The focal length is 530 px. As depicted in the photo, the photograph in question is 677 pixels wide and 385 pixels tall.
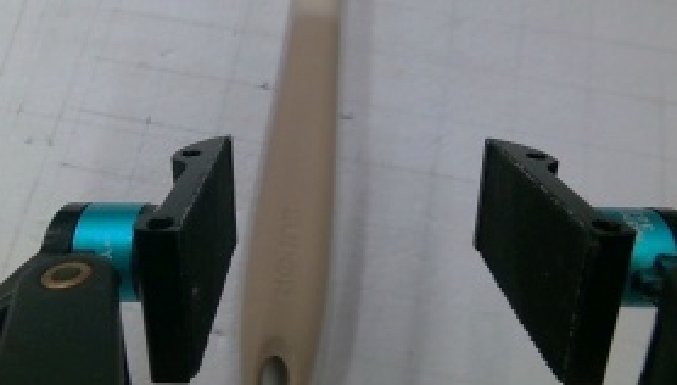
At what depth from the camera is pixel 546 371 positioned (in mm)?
159

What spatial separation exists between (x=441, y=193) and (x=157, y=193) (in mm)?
91

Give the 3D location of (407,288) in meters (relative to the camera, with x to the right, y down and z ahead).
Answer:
(0.020, 0.029, 0.163)

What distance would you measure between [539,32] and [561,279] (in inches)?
5.07

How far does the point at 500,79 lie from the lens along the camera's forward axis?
0.180 m

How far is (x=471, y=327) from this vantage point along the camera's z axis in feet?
0.527

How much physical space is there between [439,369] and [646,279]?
8.9 cm

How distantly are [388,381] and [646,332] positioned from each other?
7.4 centimetres

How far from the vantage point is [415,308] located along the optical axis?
0.529 ft

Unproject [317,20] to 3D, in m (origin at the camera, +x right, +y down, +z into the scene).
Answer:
(-0.007, -0.055, 0.166)

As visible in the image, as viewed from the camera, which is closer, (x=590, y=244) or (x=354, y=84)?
(x=590, y=244)

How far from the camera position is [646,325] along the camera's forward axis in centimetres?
15.9

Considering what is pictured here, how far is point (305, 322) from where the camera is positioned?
145mm

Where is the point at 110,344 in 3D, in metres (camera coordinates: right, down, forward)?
(-0.024, 0.016, 0.056)

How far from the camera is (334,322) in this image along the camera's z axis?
0.523 ft

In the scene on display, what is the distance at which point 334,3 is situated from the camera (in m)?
0.170

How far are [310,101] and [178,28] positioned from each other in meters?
0.061

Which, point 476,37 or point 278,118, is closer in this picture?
point 278,118

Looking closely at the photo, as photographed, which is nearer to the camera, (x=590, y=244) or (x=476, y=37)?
(x=590, y=244)

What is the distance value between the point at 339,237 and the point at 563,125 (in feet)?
0.271

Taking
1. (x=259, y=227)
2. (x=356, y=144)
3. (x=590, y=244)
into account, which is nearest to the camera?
(x=590, y=244)

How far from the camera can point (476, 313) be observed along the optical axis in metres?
0.162

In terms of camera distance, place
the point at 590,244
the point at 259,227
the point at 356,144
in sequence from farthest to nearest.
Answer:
the point at 356,144, the point at 259,227, the point at 590,244
